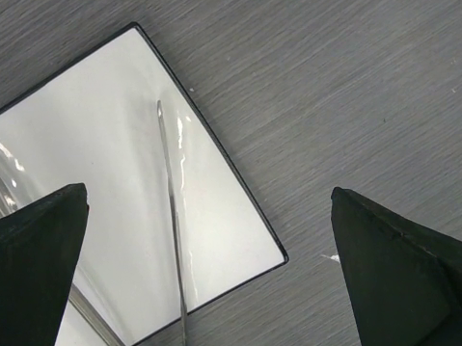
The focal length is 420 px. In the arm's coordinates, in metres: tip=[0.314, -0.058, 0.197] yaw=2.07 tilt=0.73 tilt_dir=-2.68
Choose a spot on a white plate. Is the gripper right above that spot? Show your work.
White plate: pixel (77, 134)
Spot straight below the gripper: (203, 136)
Error right in the picture ≈ -0.094 m
Error up in the picture ≈ 0.002 m
Picture right, in the arm's axes = (cos(yaw), sin(yaw)) = (cos(2.07), sin(2.07)) = (-0.479, 0.878)
Picture up, in the arm's axes = (-sin(yaw), cos(yaw)) = (-0.878, -0.479)
Move = error right · picture right + error up · picture up = -0.094 · (-0.479, 0.878) + 0.002 · (-0.878, -0.479) = (0.043, -0.083) m
New position = tip + move = (0.314, -0.058) + (0.043, -0.083) = (0.357, -0.141) m
Distance to move = √(0.043² + (-0.083)²) = 0.093 m
Lined up (within 0.02 m)? 0.093 ≥ 0.02, so no
